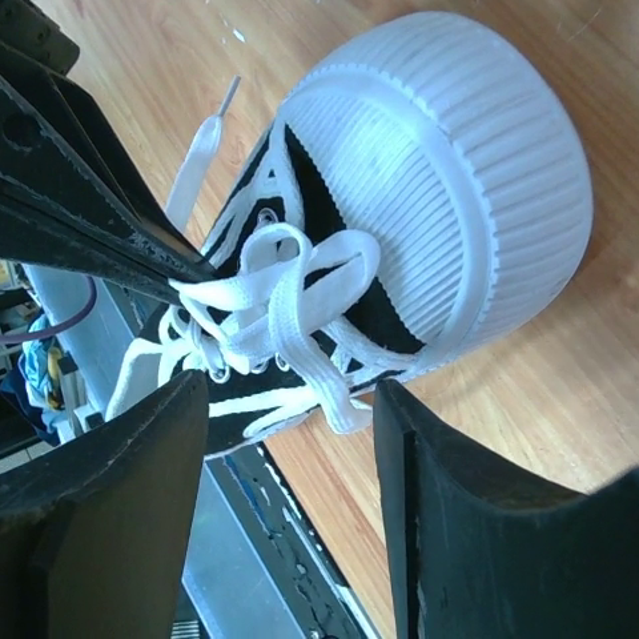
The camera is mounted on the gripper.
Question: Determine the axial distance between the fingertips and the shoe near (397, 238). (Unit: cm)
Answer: 1.6

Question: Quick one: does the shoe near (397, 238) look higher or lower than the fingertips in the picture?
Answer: higher

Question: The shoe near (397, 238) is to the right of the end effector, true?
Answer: yes

